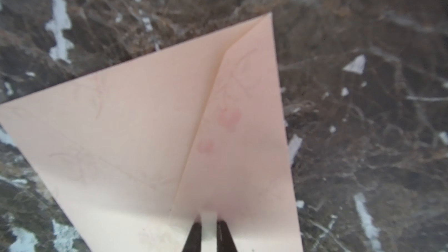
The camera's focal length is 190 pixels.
With a tolerance of 1.9 cm, is the gripper pointed at the envelope?
no
